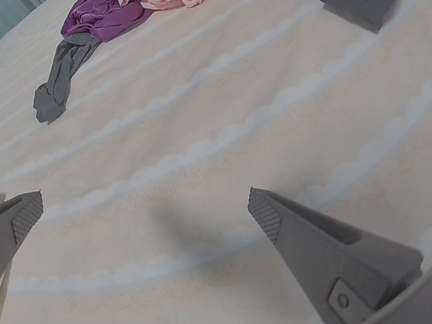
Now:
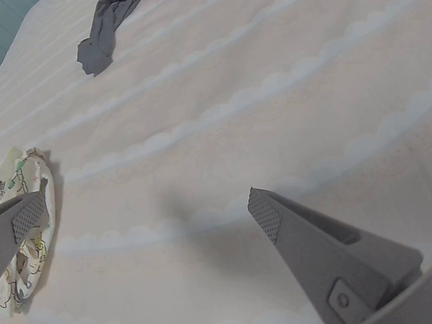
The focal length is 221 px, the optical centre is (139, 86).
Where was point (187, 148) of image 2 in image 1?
[117, 207]
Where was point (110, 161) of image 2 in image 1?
[55, 211]
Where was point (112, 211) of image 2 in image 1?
[54, 258]
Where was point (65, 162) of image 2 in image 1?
hidden
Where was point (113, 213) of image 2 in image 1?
[54, 260]
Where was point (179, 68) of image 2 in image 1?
[120, 126]
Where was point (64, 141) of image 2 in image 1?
[17, 187]
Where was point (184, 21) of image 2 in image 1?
[130, 75]
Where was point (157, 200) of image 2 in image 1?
[90, 253]
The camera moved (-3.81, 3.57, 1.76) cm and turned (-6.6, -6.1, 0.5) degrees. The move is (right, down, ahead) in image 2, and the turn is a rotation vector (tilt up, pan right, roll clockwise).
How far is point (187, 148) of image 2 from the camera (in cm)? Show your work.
In image 1: (117, 207)
Lens distortion: too large to triangulate
Depth by eye ≈ 18.0 cm
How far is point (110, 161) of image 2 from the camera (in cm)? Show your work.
In image 1: (55, 211)
Lens distortion: too large to triangulate
Depth by eye ≈ 22.0 cm
